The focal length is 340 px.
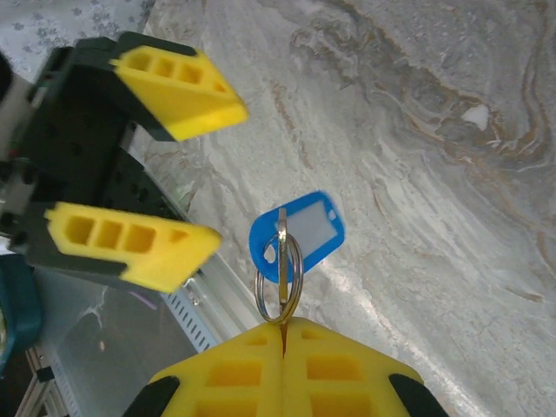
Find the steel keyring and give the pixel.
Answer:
(278, 291)

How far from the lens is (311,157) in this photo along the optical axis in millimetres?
375

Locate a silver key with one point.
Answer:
(280,252)

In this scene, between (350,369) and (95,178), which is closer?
(350,369)

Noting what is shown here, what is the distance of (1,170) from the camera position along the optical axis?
142mm

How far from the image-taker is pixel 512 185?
10.59 inches

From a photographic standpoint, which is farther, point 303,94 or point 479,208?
point 303,94

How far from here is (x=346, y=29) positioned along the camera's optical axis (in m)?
0.357

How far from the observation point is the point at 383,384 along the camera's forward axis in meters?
0.060

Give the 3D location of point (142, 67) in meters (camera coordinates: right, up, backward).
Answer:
(-0.067, 0.069, -0.165)

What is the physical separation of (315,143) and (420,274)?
0.561ft

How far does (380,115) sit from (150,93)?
0.235 m

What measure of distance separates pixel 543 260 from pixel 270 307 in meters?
0.266

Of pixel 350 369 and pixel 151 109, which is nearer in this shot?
pixel 350 369

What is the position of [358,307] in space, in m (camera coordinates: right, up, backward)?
(0.079, -0.098, -0.338)

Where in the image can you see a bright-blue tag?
(306, 228)

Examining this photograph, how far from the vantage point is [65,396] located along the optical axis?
0.670 meters

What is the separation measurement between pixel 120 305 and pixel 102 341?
9.2 centimetres

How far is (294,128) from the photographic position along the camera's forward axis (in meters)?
0.389

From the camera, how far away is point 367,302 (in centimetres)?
33.2
